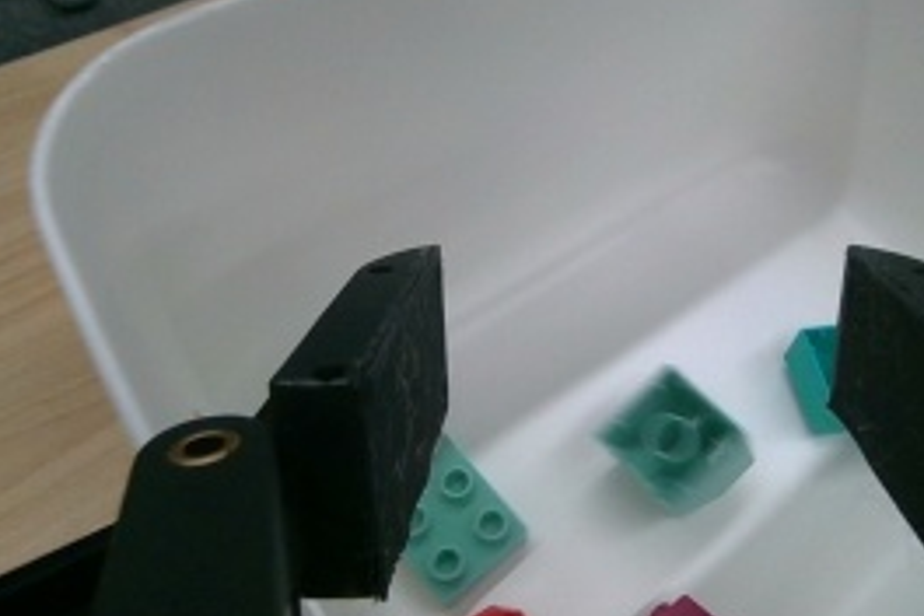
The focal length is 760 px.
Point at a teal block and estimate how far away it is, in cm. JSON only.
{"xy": [677, 442], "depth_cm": 23.1}
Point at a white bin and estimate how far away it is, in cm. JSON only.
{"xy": [621, 85], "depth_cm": 24.3}
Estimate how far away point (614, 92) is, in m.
0.243
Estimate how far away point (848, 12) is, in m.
0.268
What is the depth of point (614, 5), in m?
0.214
